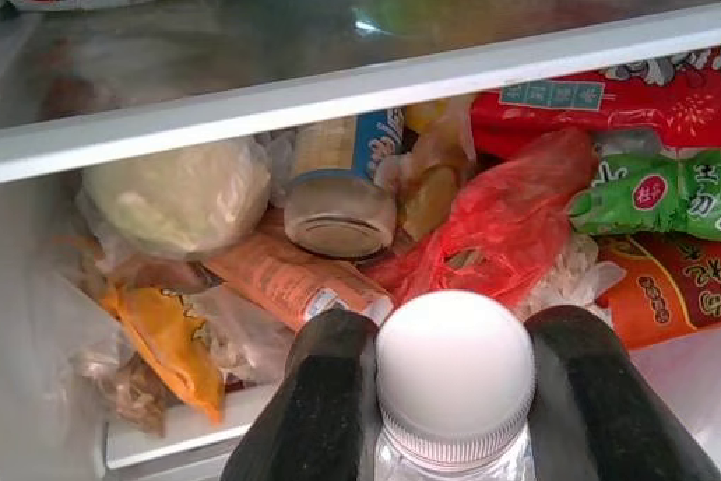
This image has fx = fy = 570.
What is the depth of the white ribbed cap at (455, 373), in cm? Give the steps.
Real size ≈ 2.8 cm
Opposite edges: (452, 291), (459, 465)
Size in the image = √((459 − 452)² + (465 − 291)²) = 174 px
Distance from the camera = focal length × real size ÷ size in the image = 570 × 2.8 ÷ 174 = 9.2 cm
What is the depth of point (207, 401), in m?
0.36
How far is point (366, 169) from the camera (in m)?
0.38
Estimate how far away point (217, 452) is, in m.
0.39
